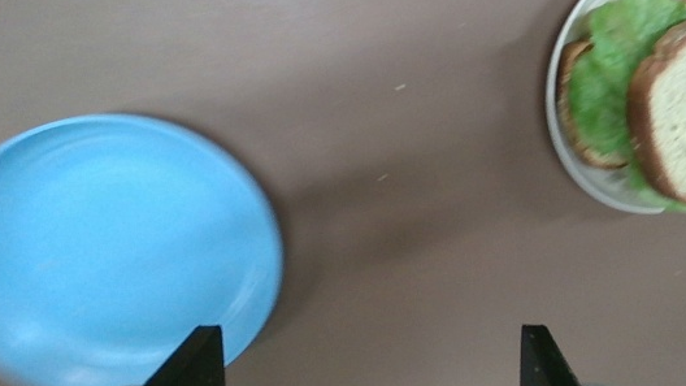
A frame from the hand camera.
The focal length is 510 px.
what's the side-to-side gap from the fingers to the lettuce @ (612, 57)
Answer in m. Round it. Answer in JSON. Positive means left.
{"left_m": -0.15}
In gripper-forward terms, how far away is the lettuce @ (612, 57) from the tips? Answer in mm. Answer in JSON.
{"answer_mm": 179}
